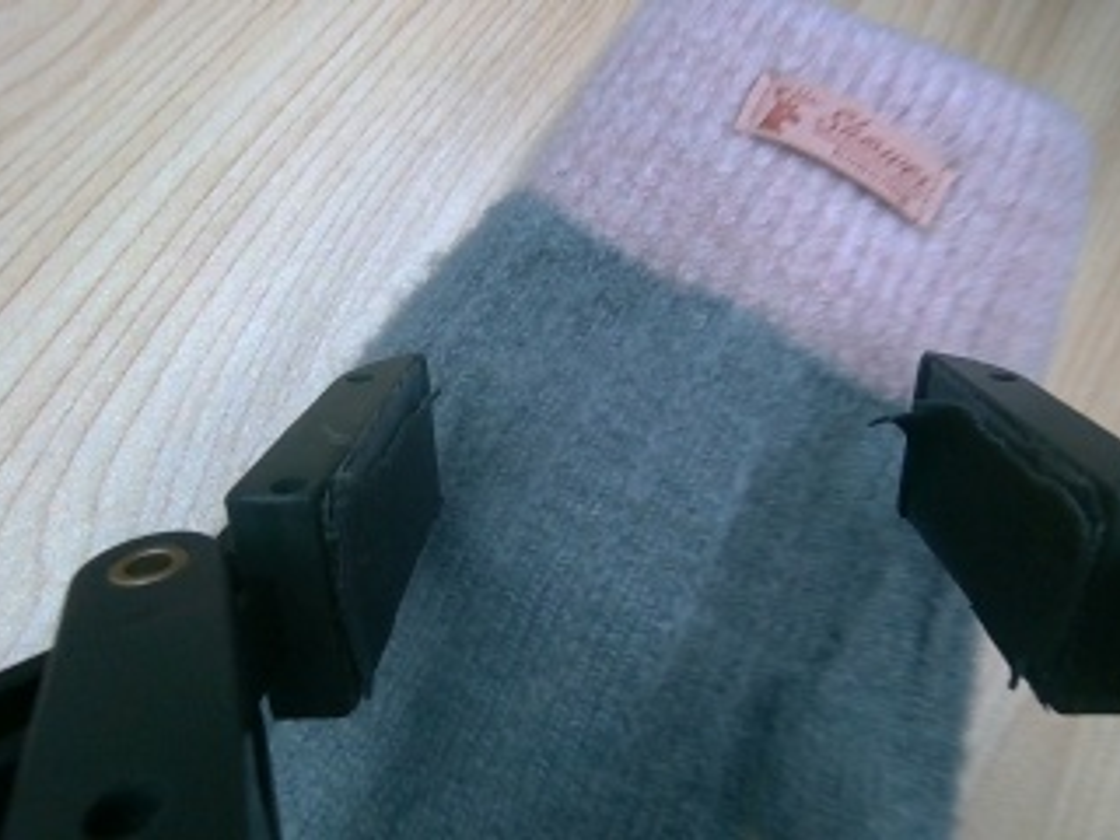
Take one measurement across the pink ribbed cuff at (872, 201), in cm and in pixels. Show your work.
Real size ≈ 10.5 cm
Endpoints: (602, 66), (1062, 296)
Size in the image = √((1062 - 602)² + (296 - 66)²) = 514 px
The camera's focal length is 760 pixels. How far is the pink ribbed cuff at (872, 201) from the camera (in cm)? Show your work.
Distance from the camera = focal length × real size / size in the image = 760 × 10.5 / 514 = 15.5 cm
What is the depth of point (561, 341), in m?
0.13
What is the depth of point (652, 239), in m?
0.14
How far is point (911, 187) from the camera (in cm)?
15.3
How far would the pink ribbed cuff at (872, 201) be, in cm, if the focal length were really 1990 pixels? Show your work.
Distance from the camera = focal length × real size / size in the image = 1990 × 10.5 / 514 = 40.7 cm
